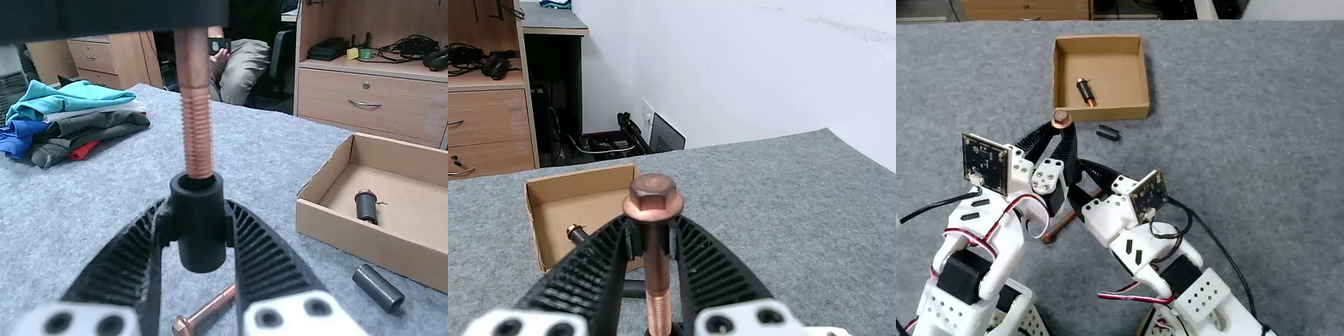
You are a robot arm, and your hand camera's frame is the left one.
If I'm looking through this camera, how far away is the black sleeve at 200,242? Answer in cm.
Approximately 12.0 cm
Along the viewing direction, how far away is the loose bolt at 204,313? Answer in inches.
Approximately 9.5 in
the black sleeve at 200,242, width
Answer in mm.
Approximately 20 mm
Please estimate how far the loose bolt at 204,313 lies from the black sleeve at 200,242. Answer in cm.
Approximately 14.8 cm
